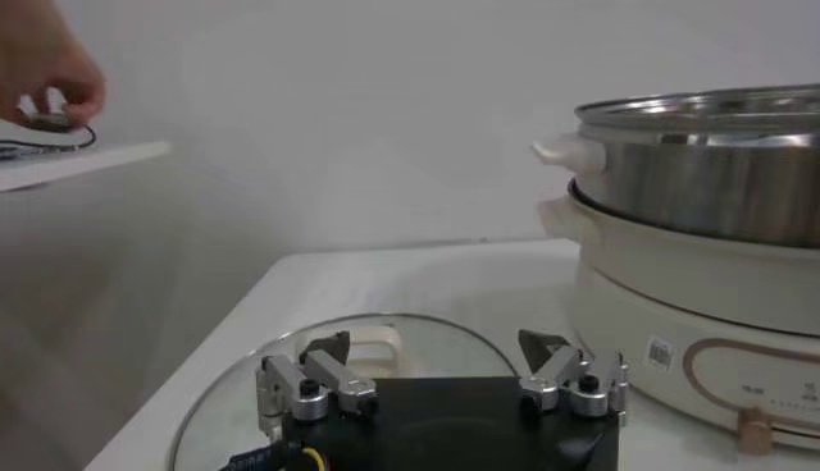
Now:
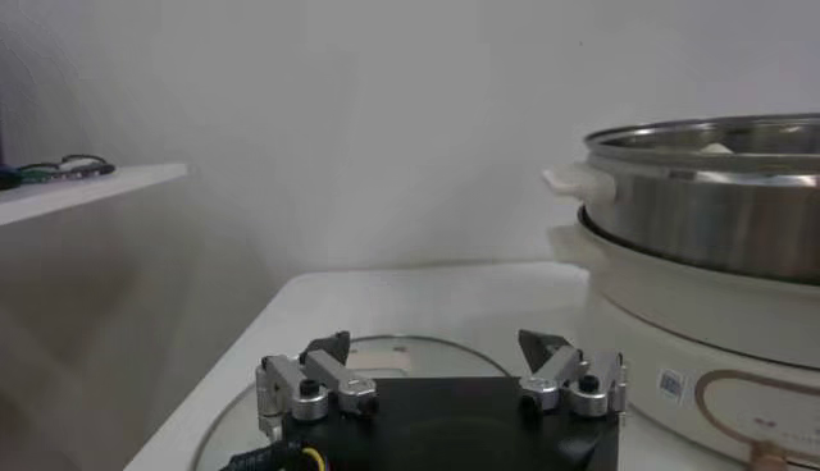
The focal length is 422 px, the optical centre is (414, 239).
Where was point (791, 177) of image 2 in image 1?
[783, 137]
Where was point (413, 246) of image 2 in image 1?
[403, 226]
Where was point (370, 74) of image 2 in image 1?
[358, 49]
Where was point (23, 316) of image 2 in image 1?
[4, 301]
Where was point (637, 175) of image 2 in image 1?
[628, 142]
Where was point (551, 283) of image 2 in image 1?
[542, 262]
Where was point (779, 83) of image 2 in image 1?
[772, 59]
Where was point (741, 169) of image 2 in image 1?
[733, 131]
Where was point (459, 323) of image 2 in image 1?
[449, 301]
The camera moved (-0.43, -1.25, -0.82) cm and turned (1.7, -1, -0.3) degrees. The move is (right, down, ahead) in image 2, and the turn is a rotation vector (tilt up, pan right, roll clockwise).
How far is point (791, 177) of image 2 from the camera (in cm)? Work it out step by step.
Match in image 1: (783, 137)
Lens distortion: small
Without the rotation = (783, 137) rotated by (-1.7, 1, 0.3) degrees = (794, 151)
Disparity in y = 151 − 177 = -26 px
Pixels from centre = 151 − 239 = -88 px
Depth = (focal length × move down − pixels from centre × move ahead) / disparity = (422 × (-1.25) − (-88) × (-0.82)) / (-26) = (-527.5 − 72.16) / (-26) = -599.66 / (-26) = 23.1 cm
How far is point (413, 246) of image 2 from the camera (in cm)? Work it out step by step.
Match in image 1: (403, 226)
Lens distortion: small
Without the rotation = (403, 226) rotated by (-1.7, 1, 0.3) degrees = (410, 238)
Disparity in y = 238 − 246 = -8 px, too small to triangulate
Depth ≈ 71.0 cm
